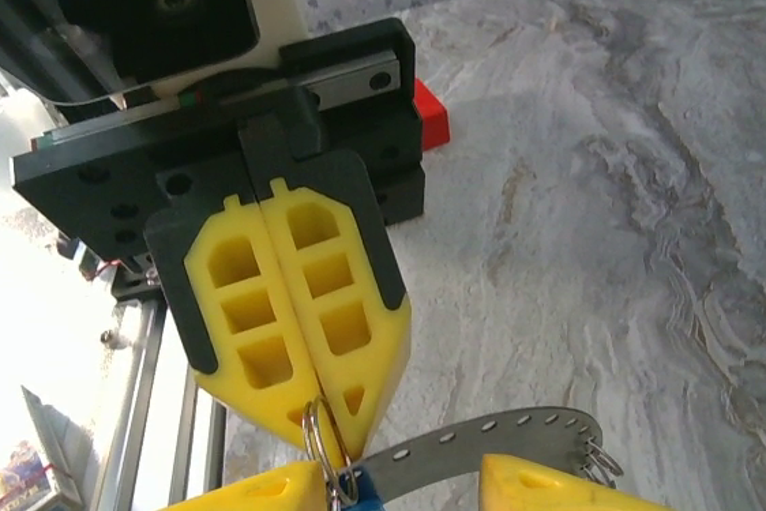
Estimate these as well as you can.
[request] How much must you move, and which ways, to put your fingers on the red block located at (436, 121)? Answer in centimetres. Round it. Say it as you would aloud.
[reply] Right three centimetres, up one centimetre and forward thirty-five centimetres.
